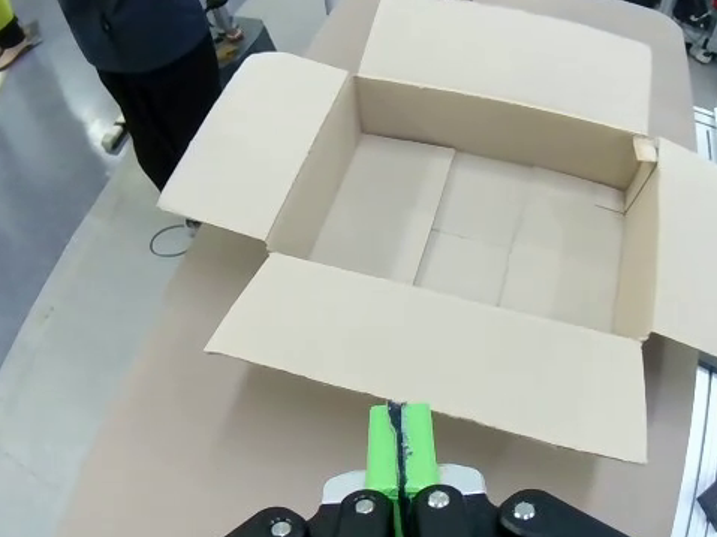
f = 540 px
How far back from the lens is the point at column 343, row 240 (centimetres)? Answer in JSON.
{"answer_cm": 60.8}
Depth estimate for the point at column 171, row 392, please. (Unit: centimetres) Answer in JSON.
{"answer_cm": 53.8}
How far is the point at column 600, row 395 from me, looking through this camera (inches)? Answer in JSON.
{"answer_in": 14.7}
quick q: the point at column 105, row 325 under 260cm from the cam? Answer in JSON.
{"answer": true}
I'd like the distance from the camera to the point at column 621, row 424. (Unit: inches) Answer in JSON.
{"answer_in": 13.9}
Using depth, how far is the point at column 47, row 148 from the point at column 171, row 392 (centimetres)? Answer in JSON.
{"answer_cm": 196.8}
